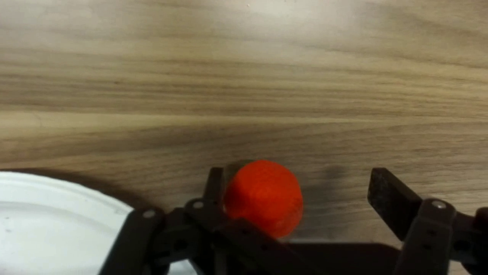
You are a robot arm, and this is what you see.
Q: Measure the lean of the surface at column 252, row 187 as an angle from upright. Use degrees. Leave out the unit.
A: 43
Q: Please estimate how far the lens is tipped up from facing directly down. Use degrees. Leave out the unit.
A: 16
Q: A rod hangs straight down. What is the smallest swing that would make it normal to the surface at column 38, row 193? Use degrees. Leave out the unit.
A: 2
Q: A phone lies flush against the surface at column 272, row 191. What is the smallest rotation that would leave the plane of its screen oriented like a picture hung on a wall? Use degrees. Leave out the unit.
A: 51
